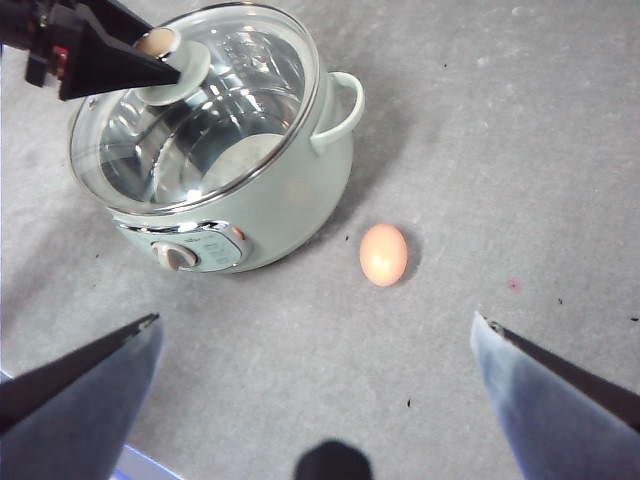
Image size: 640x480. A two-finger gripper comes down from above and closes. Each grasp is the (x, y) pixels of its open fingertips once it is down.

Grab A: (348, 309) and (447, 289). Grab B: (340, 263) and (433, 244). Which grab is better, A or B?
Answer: B

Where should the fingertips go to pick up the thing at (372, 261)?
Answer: [[353, 262], [420, 258]]

